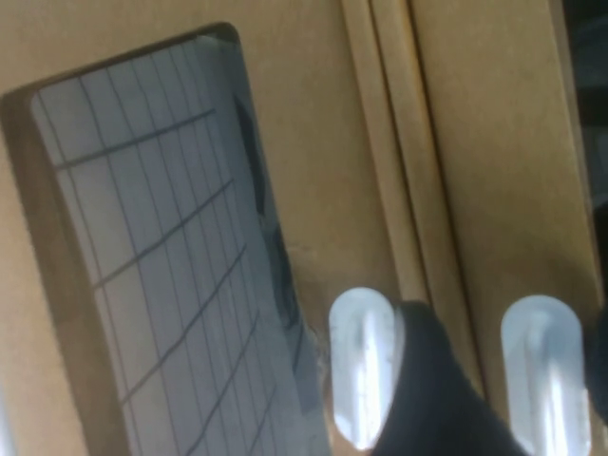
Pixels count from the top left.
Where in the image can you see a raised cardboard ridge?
[395, 161]
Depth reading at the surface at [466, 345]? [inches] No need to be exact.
Depth: 5 inches.
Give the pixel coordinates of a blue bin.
I can't tell, because I don't see any blue bin.
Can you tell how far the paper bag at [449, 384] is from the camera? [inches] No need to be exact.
This image doesn't seem to have a paper bag in it.
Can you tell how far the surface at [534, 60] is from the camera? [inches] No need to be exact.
Estimated at 5 inches.
